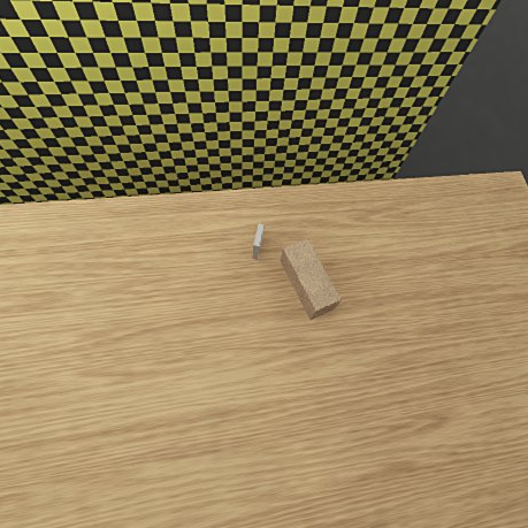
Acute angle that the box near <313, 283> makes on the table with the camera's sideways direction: 65 deg
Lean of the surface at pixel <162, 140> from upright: 0 deg
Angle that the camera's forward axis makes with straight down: 24 deg
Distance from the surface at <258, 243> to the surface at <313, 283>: 9.9cm
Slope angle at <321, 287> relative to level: 0 deg
